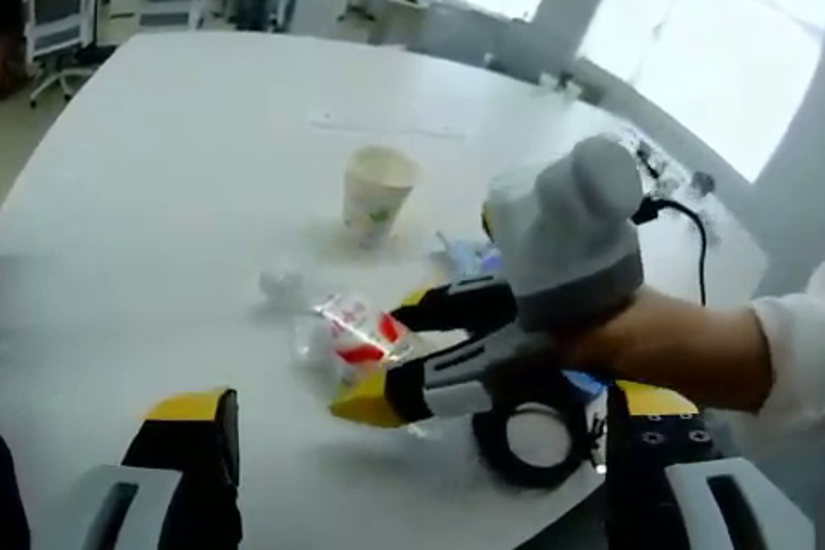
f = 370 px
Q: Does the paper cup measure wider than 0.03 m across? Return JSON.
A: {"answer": true}
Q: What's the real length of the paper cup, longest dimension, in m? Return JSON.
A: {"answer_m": 0.094}
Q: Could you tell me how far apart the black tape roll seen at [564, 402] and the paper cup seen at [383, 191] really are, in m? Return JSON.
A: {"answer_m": 0.252}
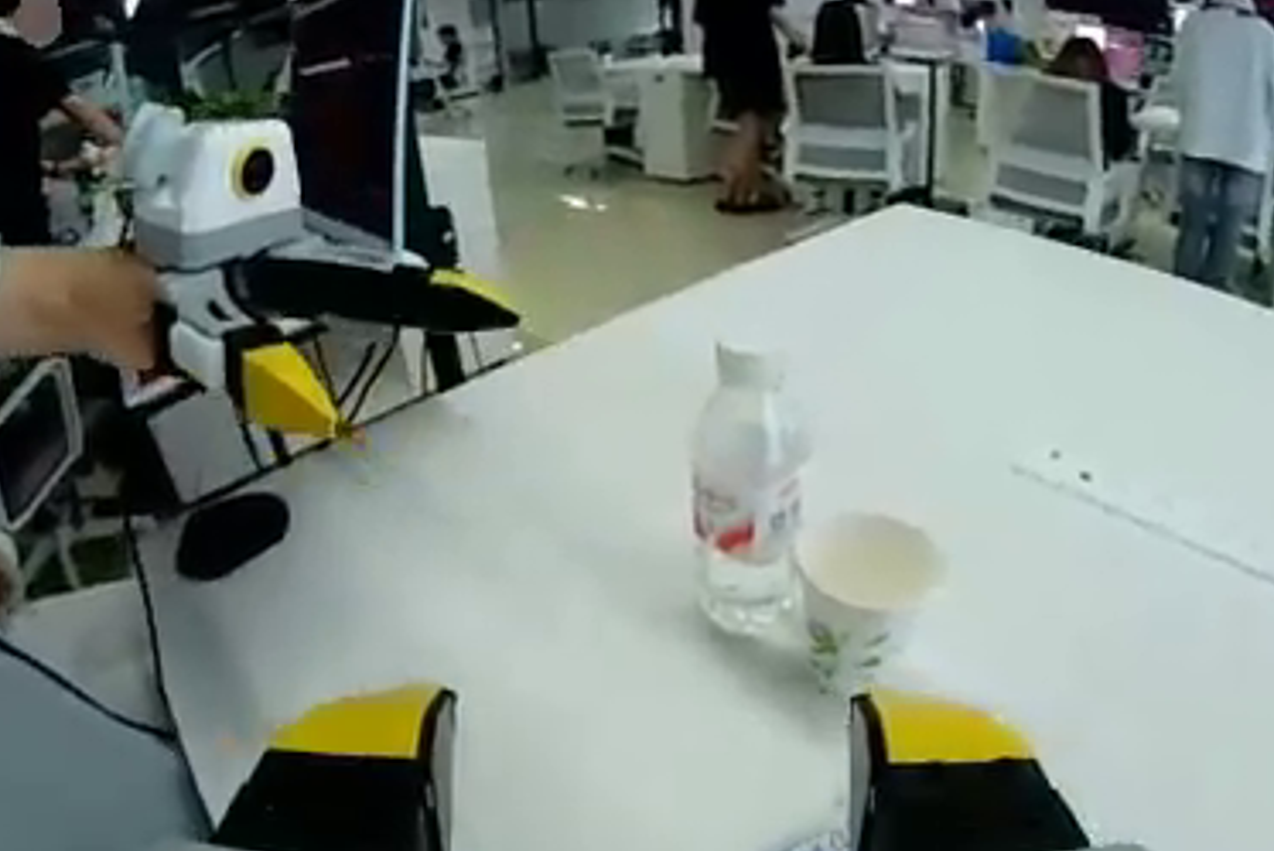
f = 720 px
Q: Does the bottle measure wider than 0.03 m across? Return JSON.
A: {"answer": true}
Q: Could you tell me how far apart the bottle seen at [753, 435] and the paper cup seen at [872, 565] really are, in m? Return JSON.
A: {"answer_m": 0.088}
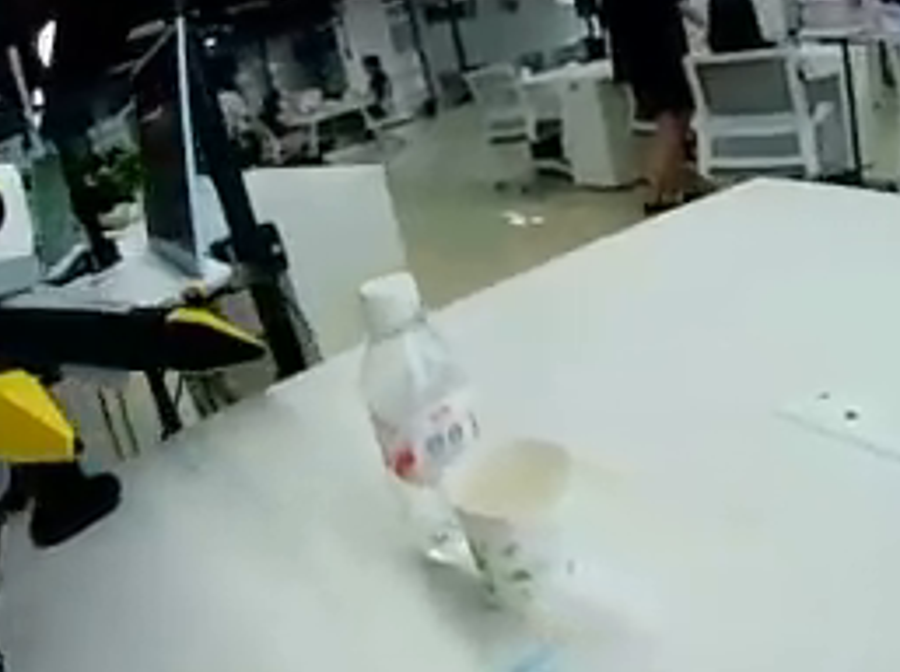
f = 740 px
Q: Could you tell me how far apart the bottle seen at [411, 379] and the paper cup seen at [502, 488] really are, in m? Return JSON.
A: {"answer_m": 0.079}
